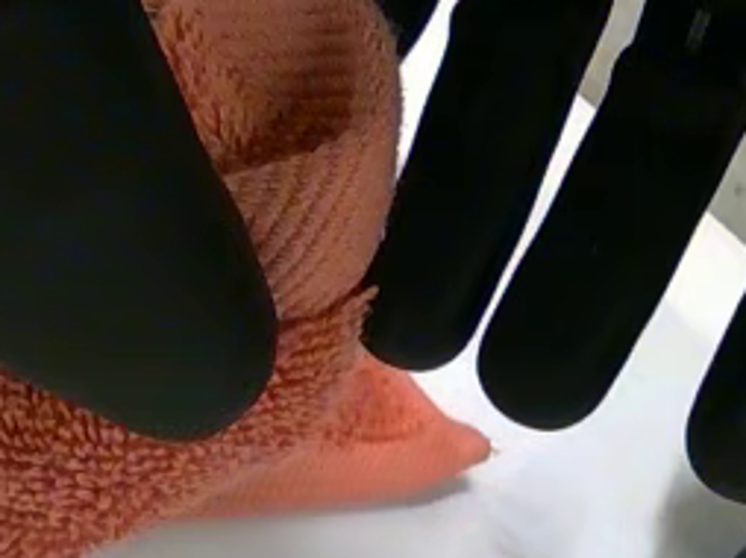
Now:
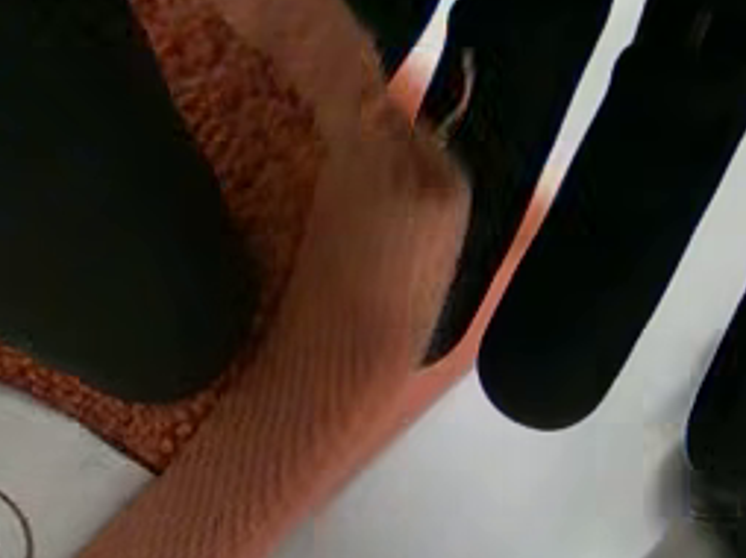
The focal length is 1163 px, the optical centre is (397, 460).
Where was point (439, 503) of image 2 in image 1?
out of view
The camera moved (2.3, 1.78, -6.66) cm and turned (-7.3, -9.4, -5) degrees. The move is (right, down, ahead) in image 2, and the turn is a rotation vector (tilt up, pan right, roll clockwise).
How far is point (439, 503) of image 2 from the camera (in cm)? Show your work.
In image 1: out of view, so can't triangulate
Estimated depth ~ 26.8 cm
